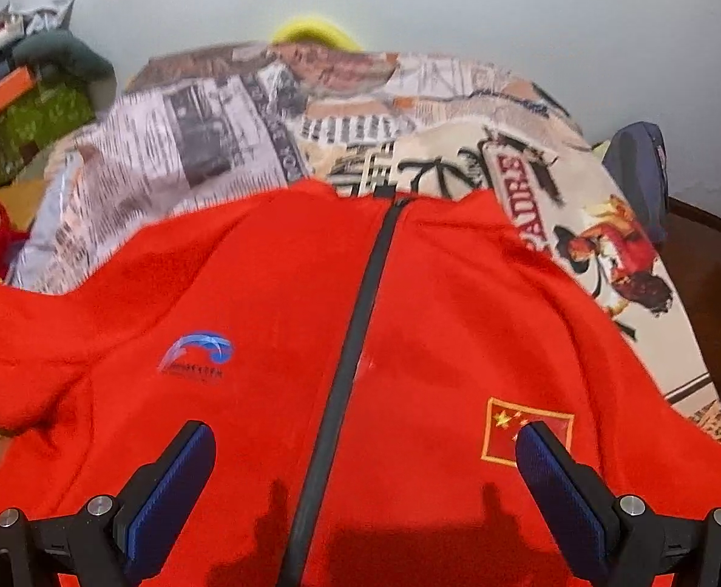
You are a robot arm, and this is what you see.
**Assess if the spot at pixel (643, 279) is at a larger distance from the camera than the spot at pixel (400, 416). Write 1 for yes and 0 for no.**
1

**Seen from the camera, which is farther off, the spot at pixel (326, 395) or the spot at pixel (388, 31)? Reply in plain English.**
Of the spot at pixel (326, 395) and the spot at pixel (388, 31), the more distant from the viewpoint is the spot at pixel (388, 31).

**Of the two, the spot at pixel (171, 189) and the spot at pixel (288, 73), which one is farther back? Reply in plain English.**
Ranking the spot at pixel (171, 189) and the spot at pixel (288, 73) by depth, the farther comes out as the spot at pixel (288, 73).

**Tell me the distance between the camera and the spot at pixel (650, 391). Reply in plain English.**
From the look of it, the spot at pixel (650, 391) is 8.4 in from the camera.

**Measure how far the spot at pixel (400, 416) and the spot at pixel (326, 395) are from each other. Reply in plain English.**
The spot at pixel (400, 416) and the spot at pixel (326, 395) are 1.6 in apart.

